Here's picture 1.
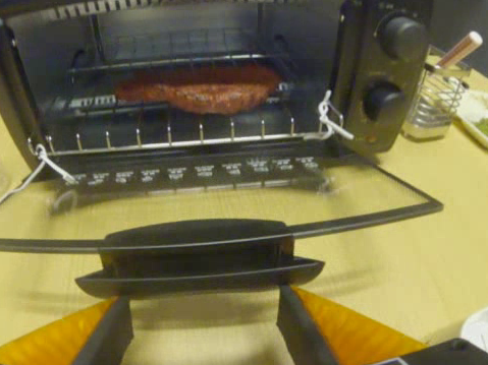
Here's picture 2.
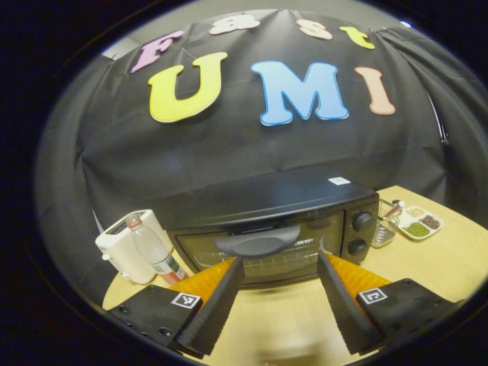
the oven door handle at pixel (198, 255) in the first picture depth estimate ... 13.3 centimetres
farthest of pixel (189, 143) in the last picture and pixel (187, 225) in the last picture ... pixel (189, 143) in the last picture
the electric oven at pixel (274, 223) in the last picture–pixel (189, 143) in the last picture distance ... 51.3 centimetres
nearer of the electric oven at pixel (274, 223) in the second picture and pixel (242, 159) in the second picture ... the electric oven at pixel (274, 223) in the second picture
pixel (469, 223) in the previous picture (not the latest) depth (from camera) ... 26.5 centimetres
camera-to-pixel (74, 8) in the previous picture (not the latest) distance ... 16.9 centimetres
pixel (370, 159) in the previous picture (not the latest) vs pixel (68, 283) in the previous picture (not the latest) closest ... pixel (68, 283) in the previous picture (not the latest)
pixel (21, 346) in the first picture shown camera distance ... 8.2 centimetres
